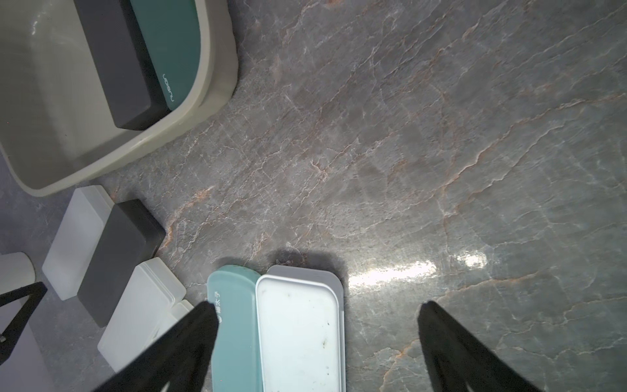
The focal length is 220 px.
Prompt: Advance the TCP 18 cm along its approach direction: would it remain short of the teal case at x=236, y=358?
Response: no

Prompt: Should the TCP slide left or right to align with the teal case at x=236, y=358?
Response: left

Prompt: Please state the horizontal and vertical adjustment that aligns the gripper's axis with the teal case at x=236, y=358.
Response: left: 9.3 cm, then down: 19.1 cm

